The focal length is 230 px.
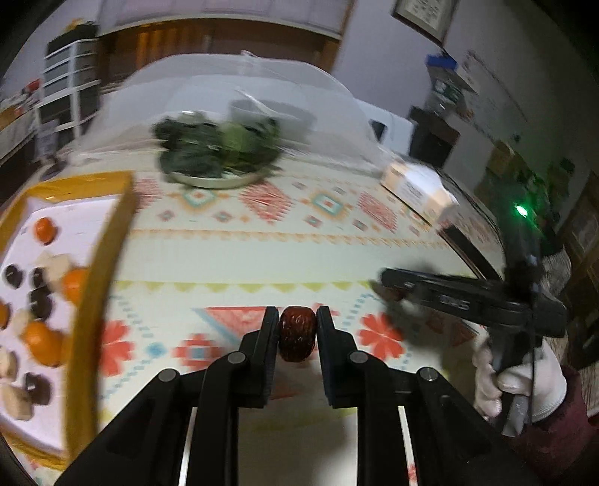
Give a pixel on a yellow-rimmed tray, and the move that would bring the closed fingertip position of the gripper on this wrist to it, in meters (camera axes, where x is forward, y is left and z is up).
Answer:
(109, 257), offset (0.030, 0.175, 0.031)

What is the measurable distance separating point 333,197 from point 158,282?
0.273 metres

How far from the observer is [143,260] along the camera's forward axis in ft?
0.623

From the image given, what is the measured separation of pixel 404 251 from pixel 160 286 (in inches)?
11.74

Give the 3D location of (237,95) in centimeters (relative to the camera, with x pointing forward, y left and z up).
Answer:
(43.0, 14.0, 36.7)

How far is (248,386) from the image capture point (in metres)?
0.067

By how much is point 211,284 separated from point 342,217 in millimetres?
203

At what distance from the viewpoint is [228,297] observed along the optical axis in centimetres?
18.9

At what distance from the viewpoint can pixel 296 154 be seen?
1.364ft

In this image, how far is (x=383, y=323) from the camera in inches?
8.19

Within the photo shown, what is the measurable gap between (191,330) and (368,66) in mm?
1619

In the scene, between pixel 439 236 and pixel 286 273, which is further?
pixel 439 236

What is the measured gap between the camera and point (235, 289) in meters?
0.197

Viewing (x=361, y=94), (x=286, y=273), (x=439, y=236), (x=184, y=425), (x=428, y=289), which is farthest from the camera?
(x=361, y=94)

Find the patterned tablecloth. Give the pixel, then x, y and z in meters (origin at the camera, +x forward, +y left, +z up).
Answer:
(299, 232), at (0.271, -0.002, 0.025)

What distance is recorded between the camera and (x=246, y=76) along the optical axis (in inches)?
15.33

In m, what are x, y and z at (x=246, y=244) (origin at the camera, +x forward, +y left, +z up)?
(0.238, 0.054, 0.009)

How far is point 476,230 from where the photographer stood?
0.454m

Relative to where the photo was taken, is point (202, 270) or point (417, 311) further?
point (417, 311)
